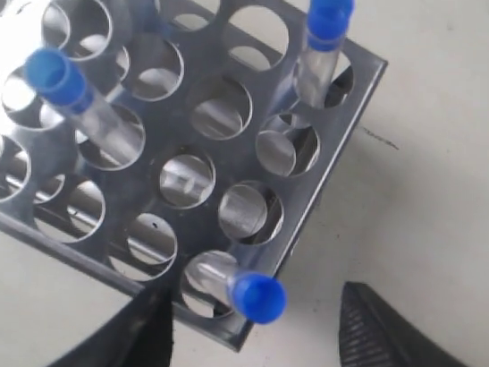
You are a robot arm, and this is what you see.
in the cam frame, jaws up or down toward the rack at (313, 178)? up
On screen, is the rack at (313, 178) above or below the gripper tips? above
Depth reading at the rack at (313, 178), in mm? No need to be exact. 147 millimetres
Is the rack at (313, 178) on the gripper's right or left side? right
